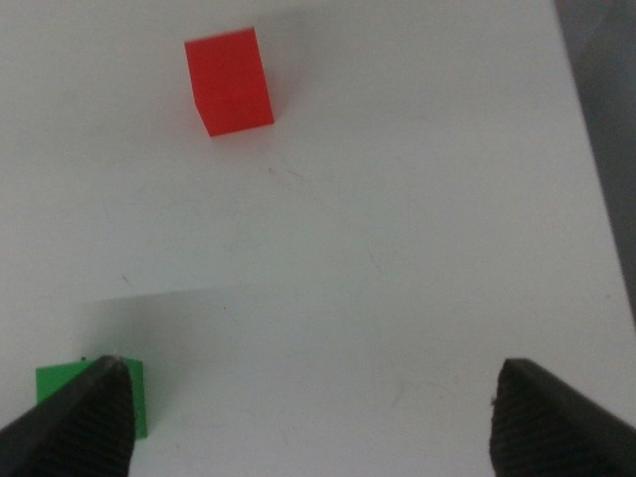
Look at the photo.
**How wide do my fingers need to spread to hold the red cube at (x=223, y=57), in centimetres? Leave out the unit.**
4.8

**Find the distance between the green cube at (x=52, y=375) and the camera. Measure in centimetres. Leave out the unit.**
36.6

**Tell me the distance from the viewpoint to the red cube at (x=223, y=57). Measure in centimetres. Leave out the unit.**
40.2

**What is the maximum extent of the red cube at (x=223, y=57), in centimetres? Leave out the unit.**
6.8

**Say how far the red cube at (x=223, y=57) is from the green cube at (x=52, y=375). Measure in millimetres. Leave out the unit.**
230

